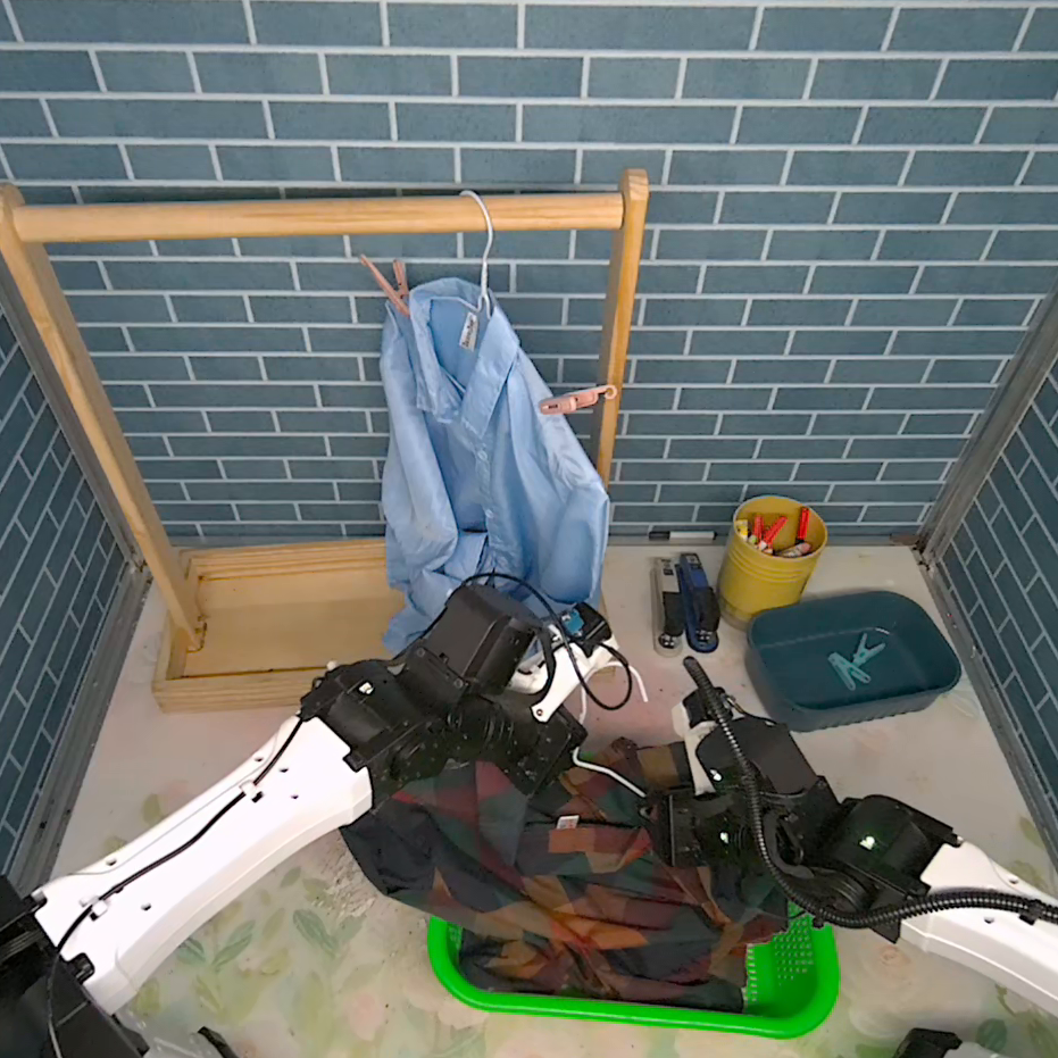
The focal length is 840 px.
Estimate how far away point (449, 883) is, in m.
0.734
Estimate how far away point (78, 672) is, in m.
1.135
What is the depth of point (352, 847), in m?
0.748
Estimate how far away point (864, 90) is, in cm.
81.1
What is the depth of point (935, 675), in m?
1.059
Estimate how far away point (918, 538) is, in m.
1.271
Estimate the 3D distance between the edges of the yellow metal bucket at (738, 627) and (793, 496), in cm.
18.2
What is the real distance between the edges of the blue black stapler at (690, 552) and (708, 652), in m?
0.146
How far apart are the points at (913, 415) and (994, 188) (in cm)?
29.1
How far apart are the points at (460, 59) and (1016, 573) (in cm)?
89.8
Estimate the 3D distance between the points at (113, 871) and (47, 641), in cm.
70.8
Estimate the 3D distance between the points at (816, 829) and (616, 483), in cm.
69.0
